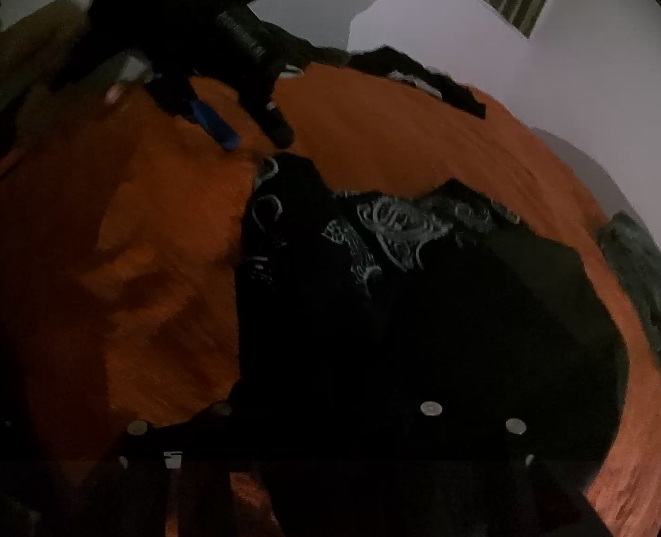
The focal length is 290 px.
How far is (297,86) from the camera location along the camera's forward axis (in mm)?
351

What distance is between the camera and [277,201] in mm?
156

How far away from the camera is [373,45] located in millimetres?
707

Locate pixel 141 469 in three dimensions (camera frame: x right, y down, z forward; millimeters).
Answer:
(-46, 49, 45)

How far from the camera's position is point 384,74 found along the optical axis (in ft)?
1.904

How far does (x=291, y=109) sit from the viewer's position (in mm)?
295

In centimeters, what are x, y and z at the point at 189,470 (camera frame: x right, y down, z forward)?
(-3.4, 4.8, 5.0)

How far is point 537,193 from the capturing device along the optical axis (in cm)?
37.0

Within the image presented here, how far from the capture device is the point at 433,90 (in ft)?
1.955

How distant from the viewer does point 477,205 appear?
0.242 meters

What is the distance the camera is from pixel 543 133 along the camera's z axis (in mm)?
791
